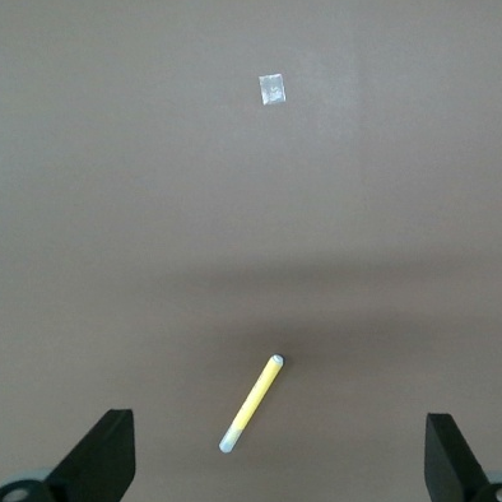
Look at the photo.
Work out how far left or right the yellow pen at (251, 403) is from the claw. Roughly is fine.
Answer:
left 6cm
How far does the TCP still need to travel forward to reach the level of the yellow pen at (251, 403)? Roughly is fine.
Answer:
about 39cm
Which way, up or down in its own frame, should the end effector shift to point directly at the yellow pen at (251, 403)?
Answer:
down
